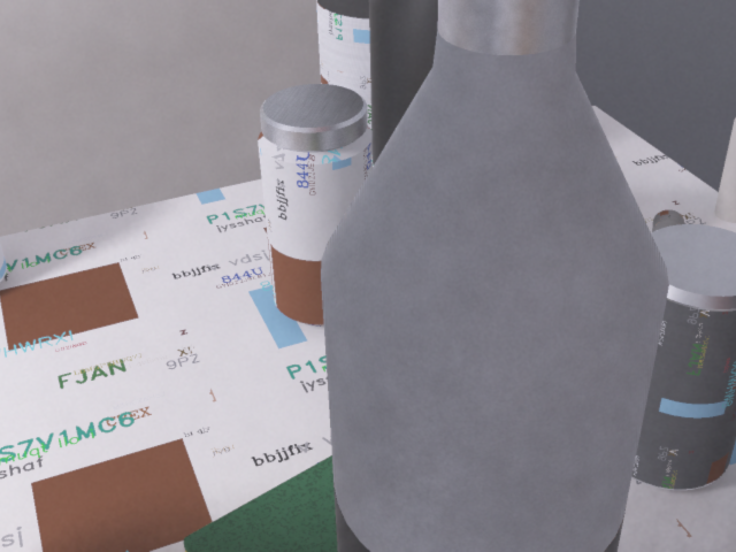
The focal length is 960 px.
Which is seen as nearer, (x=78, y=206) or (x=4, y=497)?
(x=4, y=497)

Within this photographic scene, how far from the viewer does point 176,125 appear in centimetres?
97.3

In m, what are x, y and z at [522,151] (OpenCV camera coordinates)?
(0.033, -0.027, 0.205)

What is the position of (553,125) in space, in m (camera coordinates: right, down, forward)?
(0.040, -0.032, 0.206)

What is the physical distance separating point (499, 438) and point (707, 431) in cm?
27.2

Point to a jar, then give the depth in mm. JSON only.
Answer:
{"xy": [308, 184], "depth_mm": 534}

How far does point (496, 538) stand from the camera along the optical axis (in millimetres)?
243

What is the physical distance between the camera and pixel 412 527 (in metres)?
0.250

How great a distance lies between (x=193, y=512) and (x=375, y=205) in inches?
11.92

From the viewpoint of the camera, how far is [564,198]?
0.209 meters

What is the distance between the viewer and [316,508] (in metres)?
0.436

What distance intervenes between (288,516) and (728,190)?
16.28 inches

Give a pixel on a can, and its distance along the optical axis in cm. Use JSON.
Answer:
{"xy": [704, 353], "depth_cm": 43.0}

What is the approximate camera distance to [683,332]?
42.7cm

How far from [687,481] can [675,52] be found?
7.823ft

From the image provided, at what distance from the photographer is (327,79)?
64.9 cm

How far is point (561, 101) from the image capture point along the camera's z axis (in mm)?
207
